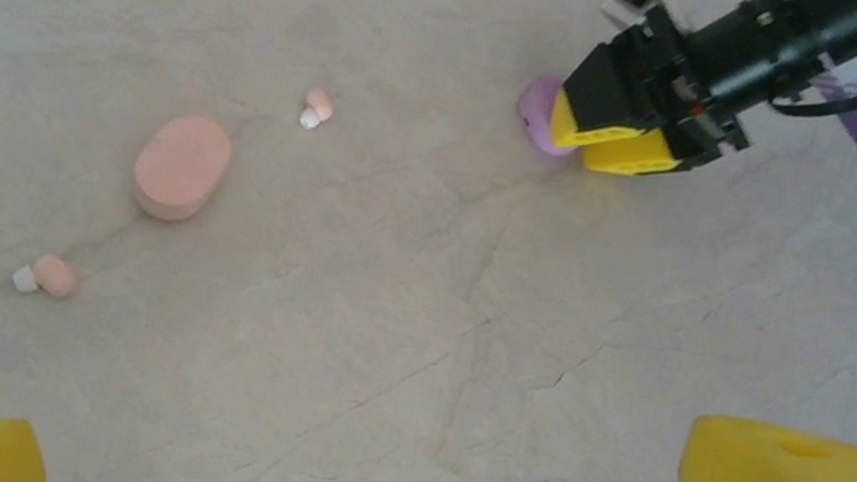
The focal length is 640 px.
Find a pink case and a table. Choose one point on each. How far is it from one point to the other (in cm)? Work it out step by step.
Pink case: pixel (183, 165), depth ≈ 33.2 cm
Table: pixel (380, 357), depth ≈ 34.5 cm
Offset in the image plane ≈ 14.6 cm
Depth offset = 34.5 - 33.2 = 1.3 cm
Straight-line distance = sqrt(offset in the image plane^2 + depth offset^2) = sqrt(14.6^2 + 1.3^2) = 14.7 cm
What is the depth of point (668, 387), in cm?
39.9
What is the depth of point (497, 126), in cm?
45.6
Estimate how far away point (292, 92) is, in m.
0.409
